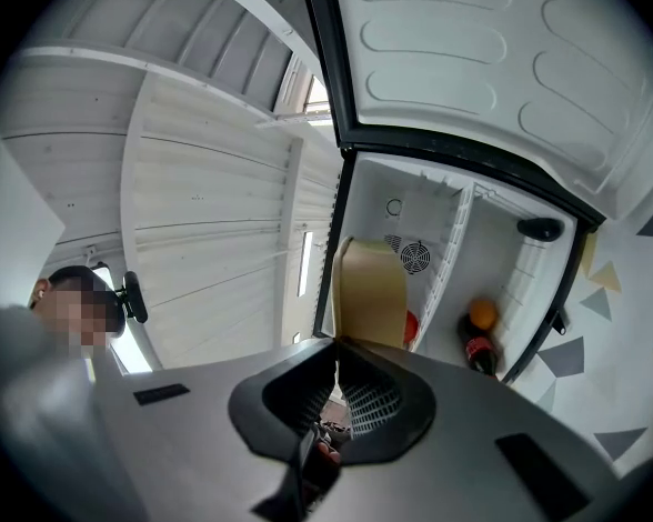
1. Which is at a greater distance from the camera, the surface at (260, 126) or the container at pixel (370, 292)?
The surface at (260, 126)
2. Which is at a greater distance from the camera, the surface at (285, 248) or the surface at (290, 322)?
The surface at (290, 322)
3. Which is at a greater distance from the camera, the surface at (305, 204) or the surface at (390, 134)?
The surface at (305, 204)
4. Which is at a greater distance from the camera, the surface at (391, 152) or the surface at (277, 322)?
The surface at (277, 322)
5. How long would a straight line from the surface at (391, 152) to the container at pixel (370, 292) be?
About 21cm
